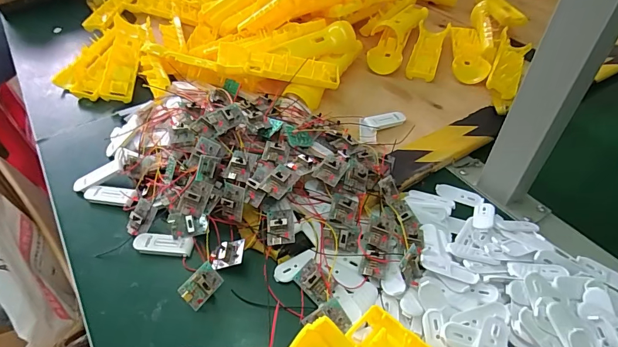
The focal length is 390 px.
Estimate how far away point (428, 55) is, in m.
0.607
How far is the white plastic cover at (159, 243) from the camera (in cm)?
38.8
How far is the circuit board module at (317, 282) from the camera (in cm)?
34.1
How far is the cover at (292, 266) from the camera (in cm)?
36.0
